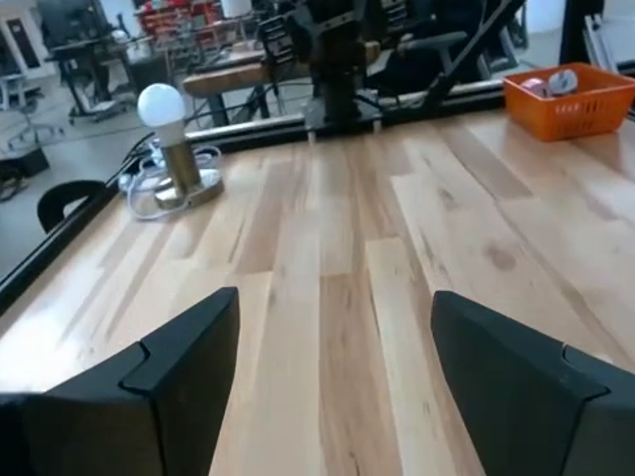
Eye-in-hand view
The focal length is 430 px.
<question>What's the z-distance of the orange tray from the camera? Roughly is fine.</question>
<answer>approximately 0.52m</answer>
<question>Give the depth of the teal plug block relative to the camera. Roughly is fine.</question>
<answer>no teal plug block in this image</answer>
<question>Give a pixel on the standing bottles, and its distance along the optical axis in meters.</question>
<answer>not in this picture</answer>
